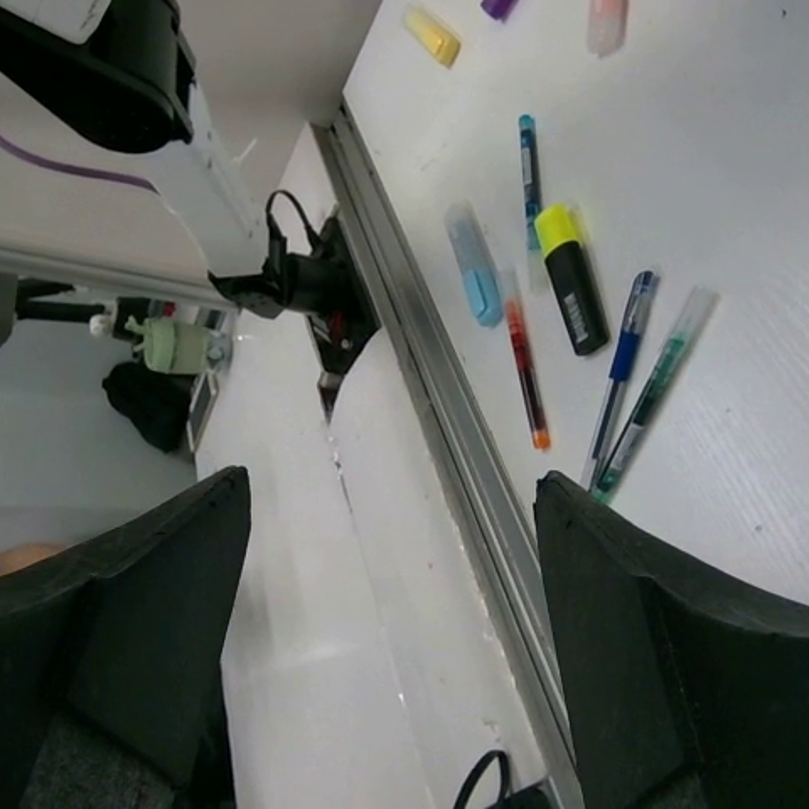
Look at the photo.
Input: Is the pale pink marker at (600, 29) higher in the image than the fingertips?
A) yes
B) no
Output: A
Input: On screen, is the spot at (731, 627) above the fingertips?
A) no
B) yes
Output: A
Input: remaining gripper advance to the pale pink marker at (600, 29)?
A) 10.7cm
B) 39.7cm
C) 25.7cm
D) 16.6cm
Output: B
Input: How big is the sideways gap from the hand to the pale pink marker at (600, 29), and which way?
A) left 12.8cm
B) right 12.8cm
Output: B
